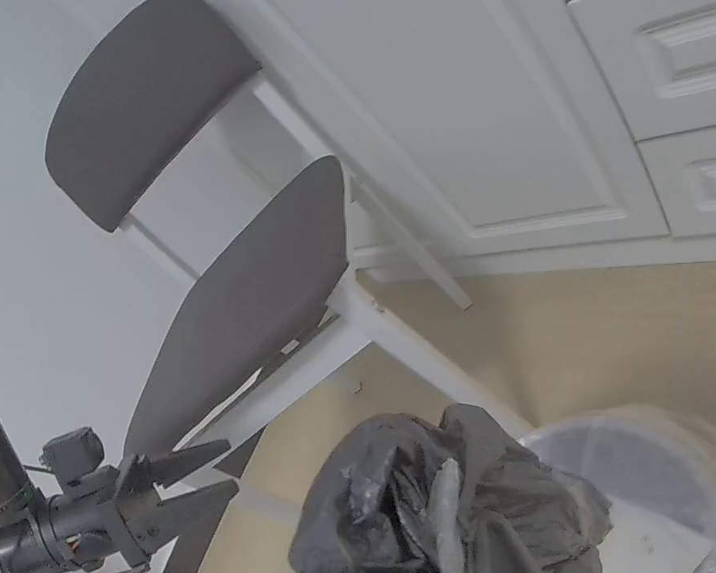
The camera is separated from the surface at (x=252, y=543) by 924 mm.
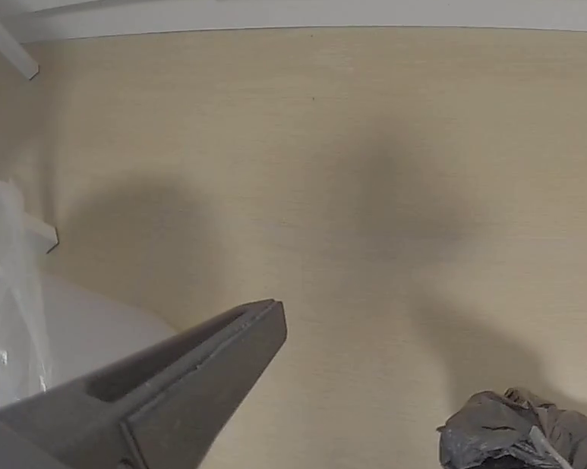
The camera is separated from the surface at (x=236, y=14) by 487 mm.
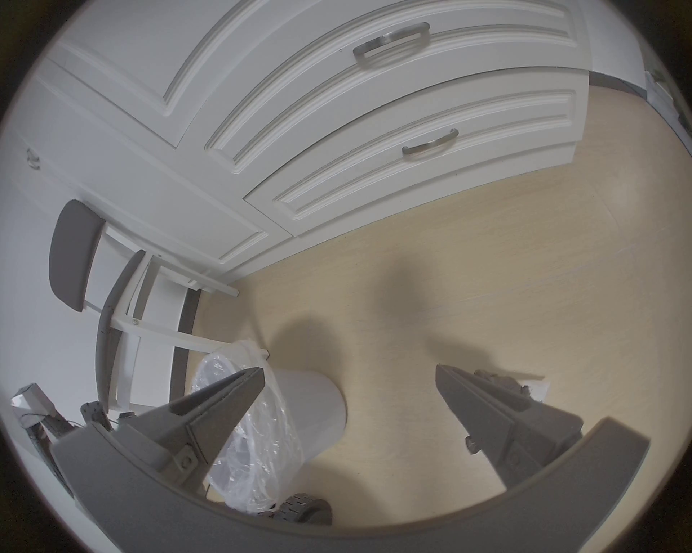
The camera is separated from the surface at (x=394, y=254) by 426 mm.
